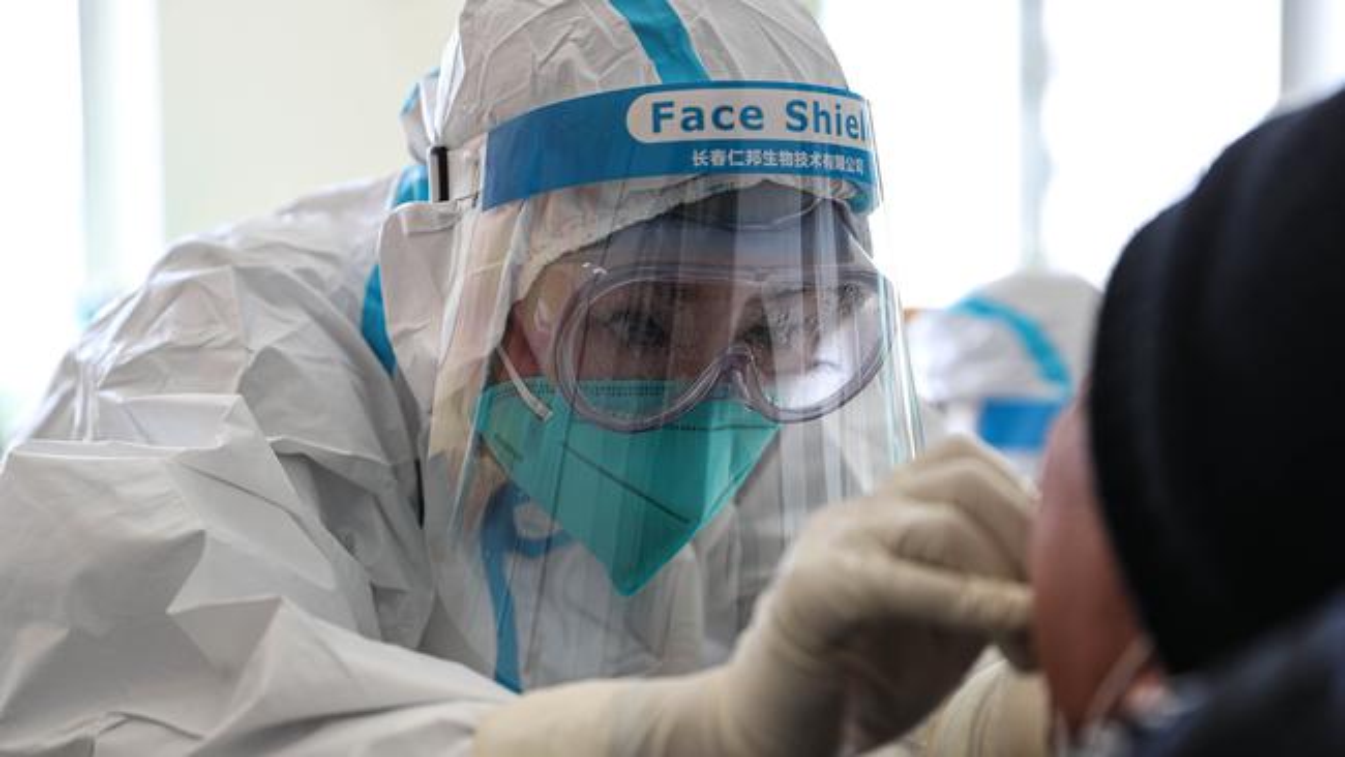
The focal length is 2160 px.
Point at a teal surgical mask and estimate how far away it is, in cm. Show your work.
Pixel: (621, 468)
Edges: (485, 441), (737, 489)
Size in pixels = sqrt((737 - 485)^2 + (489 - 441)^2) = 257 px
True size: about 11.0 cm
Depth = focal length * true size / size in pixels = 2160 * 11.0 / 257 = 92.5 cm
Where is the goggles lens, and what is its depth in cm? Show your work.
Pixel: (719, 344)
Edges: (557, 356), (884, 331)
Size in pixels = sqrt((884 - 557)^2 + (356 - 331)^2) = 328 px
True size: about 14.0 cm
Depth = focal length * true size / size in pixels = 2160 * 14.0 / 328 = 92.2 cm
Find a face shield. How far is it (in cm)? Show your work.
Pixel: (650, 369)
Edges: (539, 683), (750, 83)
Size in pixels = sqrt((750 - 539)^2 + (683 - 83)^2) = 636 px
True size: about 27.3 cm
Depth = focal length * true size / size in pixels = 2160 * 27.3 / 636 = 92.7 cm
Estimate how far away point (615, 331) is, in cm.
92.4
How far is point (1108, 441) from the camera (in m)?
0.63
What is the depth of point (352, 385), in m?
1.05
